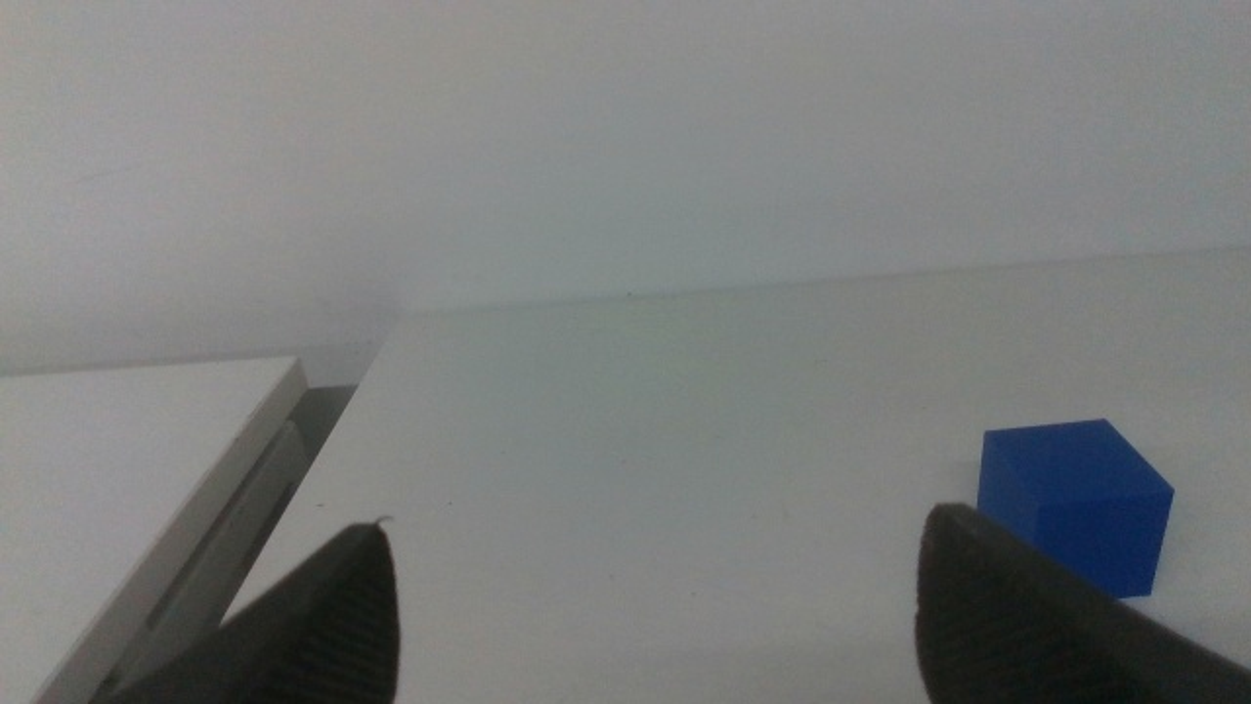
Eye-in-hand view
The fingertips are 17.8 centimetres off the work surface.
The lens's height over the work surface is 26.1 centimetres.
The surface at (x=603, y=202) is 7.1 centimetres above the work surface.
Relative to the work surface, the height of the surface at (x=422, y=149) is 11.8 centimetres.
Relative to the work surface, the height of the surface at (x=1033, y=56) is 14.0 centimetres.
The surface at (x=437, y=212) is 7.4 centimetres above the work surface.
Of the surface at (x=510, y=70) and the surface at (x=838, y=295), the surface at (x=510, y=70) is higher.
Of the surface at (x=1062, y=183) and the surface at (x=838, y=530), the surface at (x=838, y=530) is lower.
